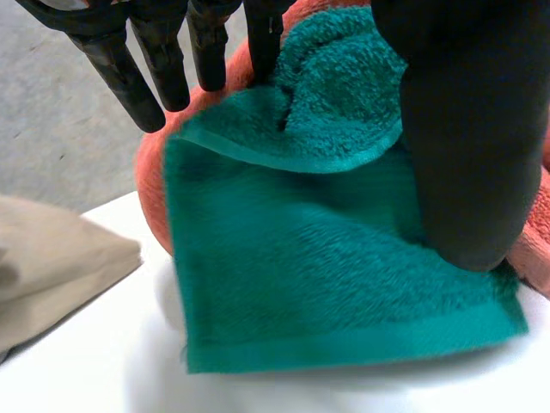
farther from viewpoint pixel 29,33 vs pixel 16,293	pixel 29,33
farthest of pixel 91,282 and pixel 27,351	pixel 91,282
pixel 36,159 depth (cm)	55
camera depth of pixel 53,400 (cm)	21
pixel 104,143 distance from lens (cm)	59
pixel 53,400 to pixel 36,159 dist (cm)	46
